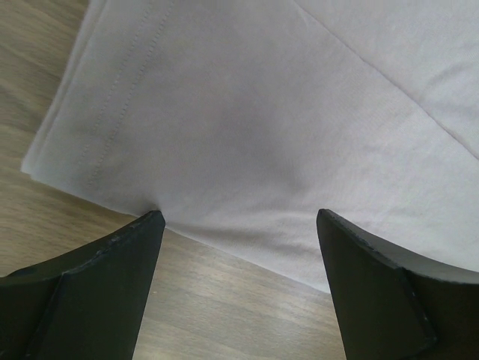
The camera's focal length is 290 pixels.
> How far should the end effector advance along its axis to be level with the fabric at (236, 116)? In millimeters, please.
The fabric at (236, 116) is 40mm ahead.
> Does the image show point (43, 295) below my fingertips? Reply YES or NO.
YES.
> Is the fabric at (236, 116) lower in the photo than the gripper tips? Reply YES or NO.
NO.
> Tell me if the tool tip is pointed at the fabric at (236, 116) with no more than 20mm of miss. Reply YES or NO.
NO
